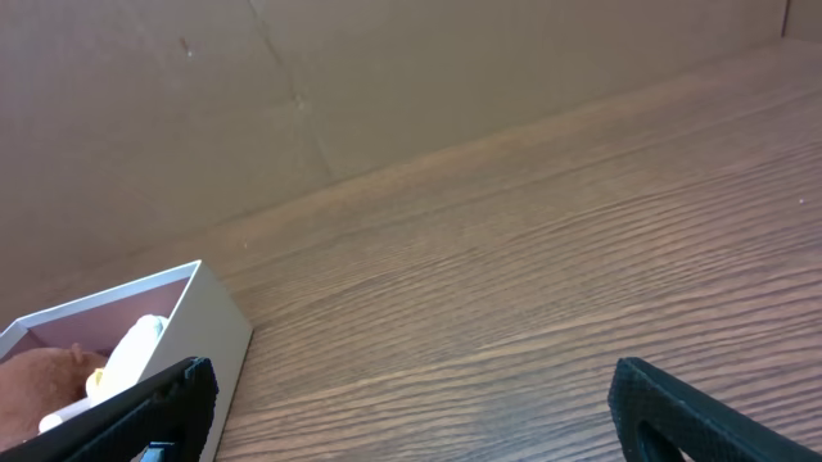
- How far ahead of the fingertips is the brown plush at (44,376), measured along the gripper's pointing direction? A rough figure will do. Answer in a sentence.
- The approach-axis offset between the TCP and the brown plush at (44,376) is 18 cm.
